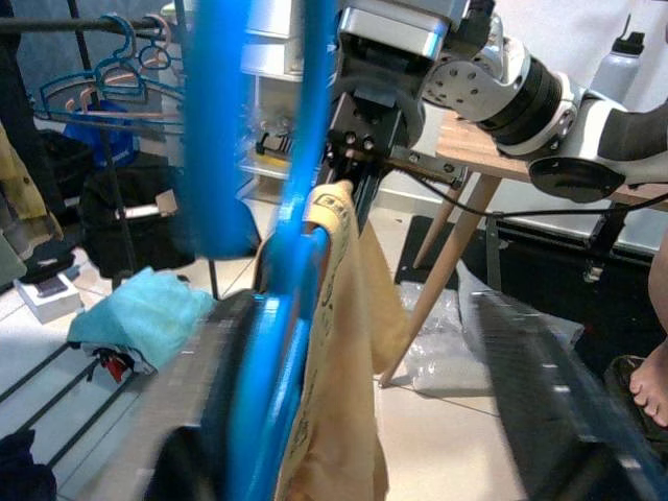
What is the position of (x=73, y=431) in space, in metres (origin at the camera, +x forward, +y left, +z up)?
(0.915, 0.577, -0.396)

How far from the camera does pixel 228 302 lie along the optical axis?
91mm

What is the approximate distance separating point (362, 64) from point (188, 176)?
184mm

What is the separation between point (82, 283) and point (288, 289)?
1378 millimetres

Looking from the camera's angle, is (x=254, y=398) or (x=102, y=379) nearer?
(x=254, y=398)

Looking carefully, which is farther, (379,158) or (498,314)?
(379,158)

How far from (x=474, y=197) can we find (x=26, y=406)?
1.054 m

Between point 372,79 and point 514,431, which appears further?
point 372,79

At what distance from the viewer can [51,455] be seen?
877 mm

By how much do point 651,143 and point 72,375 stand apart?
116.3 centimetres

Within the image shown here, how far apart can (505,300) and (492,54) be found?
237 mm

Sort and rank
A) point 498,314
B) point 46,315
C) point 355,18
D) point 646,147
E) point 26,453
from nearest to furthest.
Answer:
point 498,314 → point 355,18 → point 646,147 → point 26,453 → point 46,315

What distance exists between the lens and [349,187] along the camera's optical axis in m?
0.217

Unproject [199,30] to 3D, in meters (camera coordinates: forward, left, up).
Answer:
(0.062, 0.021, 0.032)

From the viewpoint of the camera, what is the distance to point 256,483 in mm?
74

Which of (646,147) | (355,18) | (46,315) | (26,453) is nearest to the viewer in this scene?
(355,18)

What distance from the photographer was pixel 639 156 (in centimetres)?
30.4

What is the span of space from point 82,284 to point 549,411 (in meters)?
1.418

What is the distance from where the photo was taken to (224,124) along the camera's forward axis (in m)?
0.067

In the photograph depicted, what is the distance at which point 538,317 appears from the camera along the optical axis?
0.091m

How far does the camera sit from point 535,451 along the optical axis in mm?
76

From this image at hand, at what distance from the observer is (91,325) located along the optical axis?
0.921m

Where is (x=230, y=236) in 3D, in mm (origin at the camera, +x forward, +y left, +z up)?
(74, 19, 2)
